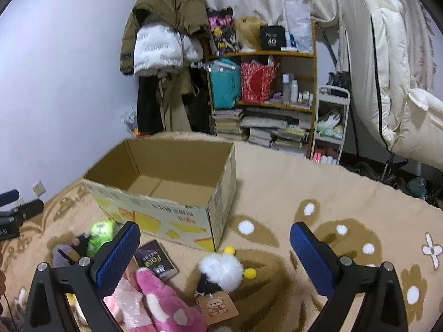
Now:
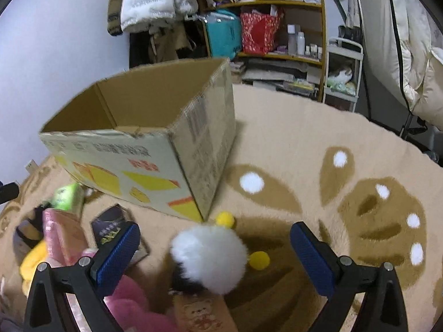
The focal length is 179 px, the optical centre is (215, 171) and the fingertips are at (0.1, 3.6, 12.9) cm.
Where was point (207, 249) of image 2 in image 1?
[222, 266]
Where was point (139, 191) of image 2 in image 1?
[175, 232]
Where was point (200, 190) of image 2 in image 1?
[216, 233]
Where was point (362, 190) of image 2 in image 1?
[324, 230]
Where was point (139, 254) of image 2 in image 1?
[171, 272]
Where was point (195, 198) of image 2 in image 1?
[213, 238]
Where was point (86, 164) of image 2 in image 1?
[134, 211]
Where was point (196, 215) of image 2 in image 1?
[211, 247]
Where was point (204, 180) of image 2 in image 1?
[218, 227]
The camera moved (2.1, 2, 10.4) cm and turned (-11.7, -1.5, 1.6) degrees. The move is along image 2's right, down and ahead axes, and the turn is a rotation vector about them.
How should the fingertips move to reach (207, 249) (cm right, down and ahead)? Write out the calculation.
In image 1: (222, 266)
Lens distortion: too large to triangulate
Estimated depth ≈ 11.2 cm
Right of the camera ≈ -0.5 cm
Down from the camera ≈ 5.3 cm
Offset = (right, down, depth) - fingertips = (-0.5, 5.3, 11.2) - (0.1, 3.6, 12.9) = (-0.6, 1.7, -1.7) cm
Between the fingers? maybe
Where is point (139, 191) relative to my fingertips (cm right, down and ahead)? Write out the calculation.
In image 1: (175, 232)
Lens distortion: small
With the camera's turn undone = (175, 232) rotated by (11.7, 1.5, -1.6) degrees = (183, 194)
Parallax in x = 183 - 139 = 44 px
Pixels from centre = 183 - 215 = -32 px
Depth = (focal length × move right - pixels from centre × move ahead) / parallax = (179 × 2.1 - (-32) × 10.4) / 44 = (375.9 - (-332.8)) / 44 = 708.7 / 44 = 16.1 cm
Right of the camera ≈ -7.3 cm
Down from the camera ≈ 1.9 cm
Offset = (right, down, depth) - fingertips = (-7.3, 1.9, 16.1) - (0.1, 3.6, 12.9) = (-7.4, -1.7, 3.2) cm
Between the fingers? no
